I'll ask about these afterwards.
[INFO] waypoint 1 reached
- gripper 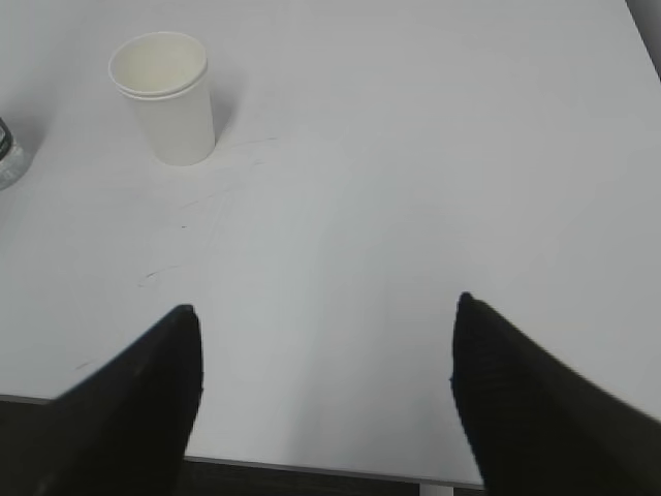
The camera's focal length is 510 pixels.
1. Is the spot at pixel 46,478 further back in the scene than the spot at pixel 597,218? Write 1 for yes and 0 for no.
0
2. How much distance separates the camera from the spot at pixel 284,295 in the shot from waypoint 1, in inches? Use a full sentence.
From where the picture was taken, the spot at pixel 284,295 in the shot from waypoint 1 is about 15 in away.
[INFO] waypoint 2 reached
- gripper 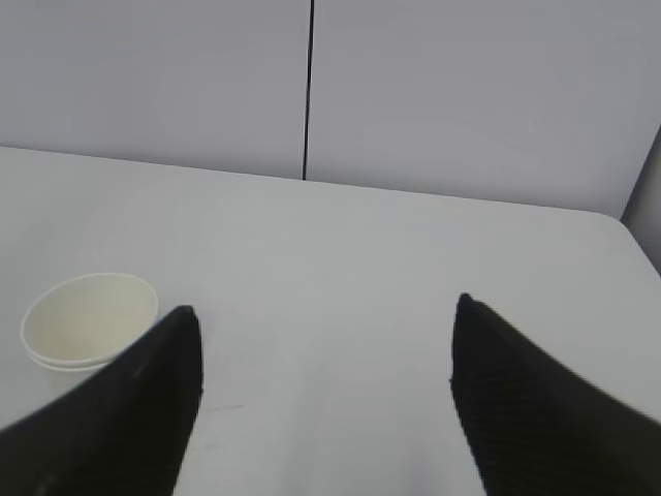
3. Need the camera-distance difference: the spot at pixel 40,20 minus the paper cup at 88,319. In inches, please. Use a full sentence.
With the paper cup at 88,319 set to zero depth, the spot at pixel 40,20 sits at 9 in.
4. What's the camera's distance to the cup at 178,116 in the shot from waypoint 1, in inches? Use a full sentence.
Along the camera's viewing axis, the cup at 178,116 in the shot from waypoint 1 is 15 in out.
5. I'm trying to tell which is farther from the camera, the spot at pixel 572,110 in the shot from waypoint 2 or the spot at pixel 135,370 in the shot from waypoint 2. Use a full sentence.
Of the pair the spot at pixel 572,110 in the shot from waypoint 2 and the spot at pixel 135,370 in the shot from waypoint 2, the one farther out is the spot at pixel 572,110 in the shot from waypoint 2.
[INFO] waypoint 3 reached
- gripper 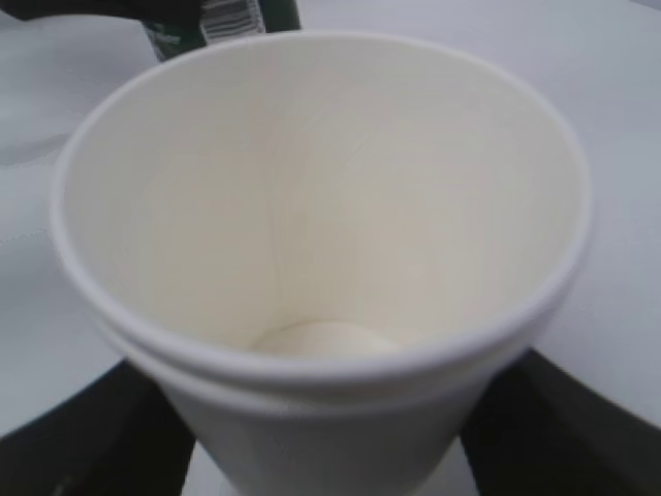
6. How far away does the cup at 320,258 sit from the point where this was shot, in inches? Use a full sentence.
From the lens, the cup at 320,258 is about 6 in away.
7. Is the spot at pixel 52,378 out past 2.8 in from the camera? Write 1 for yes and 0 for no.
1
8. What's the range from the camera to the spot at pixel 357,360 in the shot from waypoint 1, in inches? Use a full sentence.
The camera sees the spot at pixel 357,360 in the shot from waypoint 1 at a depth of 14 in.
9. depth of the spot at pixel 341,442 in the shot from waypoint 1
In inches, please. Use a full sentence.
Looking through the camera, the spot at pixel 341,442 in the shot from waypoint 1 is about 12 in away.
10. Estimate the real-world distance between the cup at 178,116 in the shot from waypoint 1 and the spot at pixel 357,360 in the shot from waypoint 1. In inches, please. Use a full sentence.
From the cup at 178,116 in the shot from waypoint 1 to the spot at pixel 357,360 in the shot from waypoint 1 it is 9 in.
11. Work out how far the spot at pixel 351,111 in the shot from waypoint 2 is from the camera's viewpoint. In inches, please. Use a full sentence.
The distance from the camera to the spot at pixel 351,111 in the shot from waypoint 2 comes out to 23 in.
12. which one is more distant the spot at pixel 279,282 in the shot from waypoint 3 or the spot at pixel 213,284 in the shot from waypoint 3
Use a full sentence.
As for the spot at pixel 279,282 in the shot from waypoint 3 and the spot at pixel 213,284 in the shot from waypoint 3, the farther away is the spot at pixel 279,282 in the shot from waypoint 3.
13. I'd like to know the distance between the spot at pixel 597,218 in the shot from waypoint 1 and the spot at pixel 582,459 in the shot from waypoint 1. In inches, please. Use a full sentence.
A string stretched from the spot at pixel 597,218 in the shot from waypoint 1 to the spot at pixel 582,459 in the shot from waypoint 1 would measure 15 in.
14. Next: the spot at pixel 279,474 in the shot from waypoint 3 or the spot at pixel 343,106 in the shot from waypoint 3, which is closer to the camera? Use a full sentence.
For the spot at pixel 279,474 in the shot from waypoint 3 versus the spot at pixel 343,106 in the shot from waypoint 3, closer to the camera is the spot at pixel 279,474 in the shot from waypoint 3.
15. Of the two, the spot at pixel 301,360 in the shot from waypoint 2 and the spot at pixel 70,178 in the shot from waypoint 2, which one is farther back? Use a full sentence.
Measured from the camera, the farther of the spot at pixel 301,360 in the shot from waypoint 2 and the spot at pixel 70,178 in the shot from waypoint 2 is the spot at pixel 70,178 in the shot from waypoint 2.
